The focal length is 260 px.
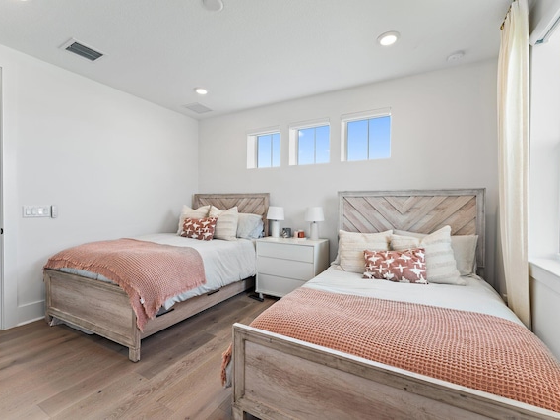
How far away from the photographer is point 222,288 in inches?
115

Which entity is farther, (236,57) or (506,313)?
(236,57)

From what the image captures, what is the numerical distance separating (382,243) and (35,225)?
345cm

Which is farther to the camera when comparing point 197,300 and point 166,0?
point 197,300

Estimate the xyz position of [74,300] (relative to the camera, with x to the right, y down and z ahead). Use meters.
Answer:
(-1.82, 0.80, 2.29)

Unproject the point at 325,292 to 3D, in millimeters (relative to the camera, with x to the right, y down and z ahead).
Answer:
(311, 564, 1734)

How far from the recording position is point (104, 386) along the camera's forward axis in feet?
5.43

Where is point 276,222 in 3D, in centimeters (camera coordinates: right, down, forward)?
(-5, 18, 350)

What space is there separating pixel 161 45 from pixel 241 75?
2.74 feet

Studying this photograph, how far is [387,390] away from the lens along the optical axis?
100 cm

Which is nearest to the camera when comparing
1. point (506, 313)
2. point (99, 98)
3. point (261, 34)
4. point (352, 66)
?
point (506, 313)

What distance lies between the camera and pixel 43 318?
2656 mm

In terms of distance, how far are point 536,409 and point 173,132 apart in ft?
14.9

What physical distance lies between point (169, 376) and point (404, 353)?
5.09 ft

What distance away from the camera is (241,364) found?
1341 millimetres

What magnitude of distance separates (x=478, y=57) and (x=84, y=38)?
369cm

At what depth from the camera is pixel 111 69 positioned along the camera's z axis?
2.82 m

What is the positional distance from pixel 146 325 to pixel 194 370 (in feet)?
1.80

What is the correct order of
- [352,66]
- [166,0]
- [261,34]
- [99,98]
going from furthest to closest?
[99,98] > [352,66] > [261,34] > [166,0]

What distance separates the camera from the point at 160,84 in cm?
315

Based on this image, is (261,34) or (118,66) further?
(118,66)

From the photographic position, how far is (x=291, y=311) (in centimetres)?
143

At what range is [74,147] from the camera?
295 cm
